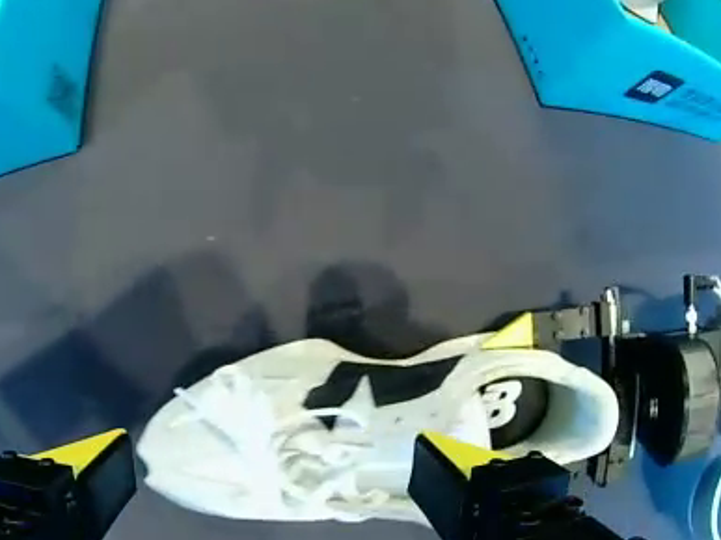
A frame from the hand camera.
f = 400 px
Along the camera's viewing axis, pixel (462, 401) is 7.2 inches out.
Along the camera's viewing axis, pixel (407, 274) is 11.1 inches out.
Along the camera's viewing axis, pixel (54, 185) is 10.0 inches out.
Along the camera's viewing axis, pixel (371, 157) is 11.4 inches out.
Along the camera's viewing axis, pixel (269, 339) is 10.5 inches out.
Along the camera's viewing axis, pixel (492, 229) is 11.6 inches out.
